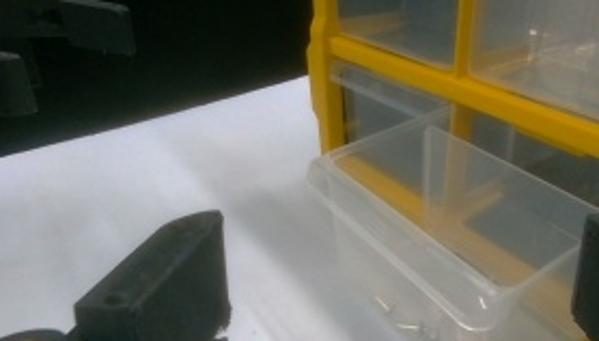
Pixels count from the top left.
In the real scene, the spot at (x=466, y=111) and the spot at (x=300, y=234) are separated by 5.9 inches, point to point.
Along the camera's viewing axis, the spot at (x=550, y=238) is 7.8 inches out.
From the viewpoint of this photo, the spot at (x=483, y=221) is 9.4 inches away.
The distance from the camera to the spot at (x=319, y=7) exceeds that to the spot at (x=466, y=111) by 3.3 inches.
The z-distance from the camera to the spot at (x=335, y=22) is 13.5 inches.
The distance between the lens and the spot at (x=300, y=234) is 13.6 inches.
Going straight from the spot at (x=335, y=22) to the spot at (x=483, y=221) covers 7.2 inches.
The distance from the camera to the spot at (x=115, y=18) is 10.5 inches.
